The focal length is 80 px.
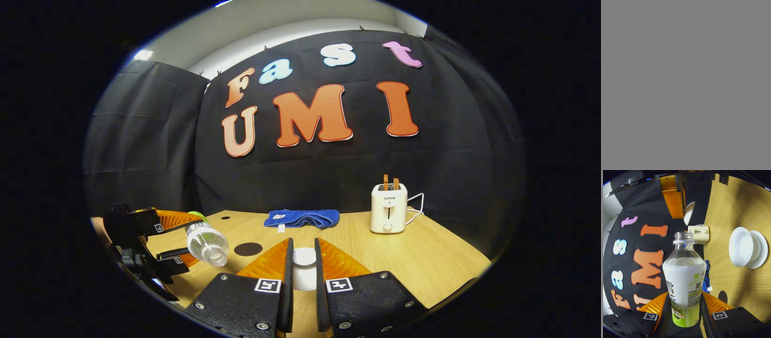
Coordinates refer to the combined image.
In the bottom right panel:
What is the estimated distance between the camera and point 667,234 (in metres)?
0.74

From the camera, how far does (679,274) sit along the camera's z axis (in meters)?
0.08

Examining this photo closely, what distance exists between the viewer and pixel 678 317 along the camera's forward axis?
100 millimetres

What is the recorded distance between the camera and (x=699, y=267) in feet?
0.29

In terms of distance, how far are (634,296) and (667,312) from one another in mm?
748

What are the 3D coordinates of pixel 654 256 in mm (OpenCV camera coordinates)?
(-289, 22, 678)

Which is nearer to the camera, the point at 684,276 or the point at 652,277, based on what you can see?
the point at 684,276

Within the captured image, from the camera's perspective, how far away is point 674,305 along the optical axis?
9.9 centimetres

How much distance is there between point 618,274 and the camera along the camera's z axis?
62.4cm

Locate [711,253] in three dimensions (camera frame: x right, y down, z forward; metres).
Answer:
(0.155, -0.007, 0.507)

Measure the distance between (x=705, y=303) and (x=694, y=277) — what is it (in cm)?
5.2

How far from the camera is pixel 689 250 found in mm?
101

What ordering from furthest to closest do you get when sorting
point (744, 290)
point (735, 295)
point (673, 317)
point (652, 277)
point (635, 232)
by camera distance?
point (635, 232) > point (652, 277) > point (735, 295) > point (744, 290) > point (673, 317)

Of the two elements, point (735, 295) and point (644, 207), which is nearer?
point (735, 295)

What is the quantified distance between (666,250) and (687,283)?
0.64 m

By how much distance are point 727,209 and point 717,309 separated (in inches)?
13.88

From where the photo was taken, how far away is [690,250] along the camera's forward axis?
101 mm
